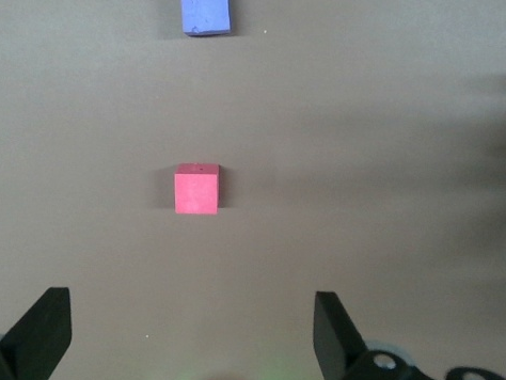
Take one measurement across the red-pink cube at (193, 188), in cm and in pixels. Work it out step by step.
Real size ≈ 6.3 cm
Endpoints: (174, 188), (219, 188)
Size in pixels = 219 - 174 = 45 px
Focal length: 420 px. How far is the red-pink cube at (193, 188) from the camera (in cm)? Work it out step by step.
Depth = focal length * real size / size in pixels = 420 * 6.3 / 45 = 58.8 cm
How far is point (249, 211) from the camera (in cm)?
64.8
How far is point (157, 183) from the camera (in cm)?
64.1
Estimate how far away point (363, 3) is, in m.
0.581
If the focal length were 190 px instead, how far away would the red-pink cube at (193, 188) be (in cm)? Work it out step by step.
Depth = focal length * real size / size in pixels = 190 * 6.3 / 45 = 26.6 cm
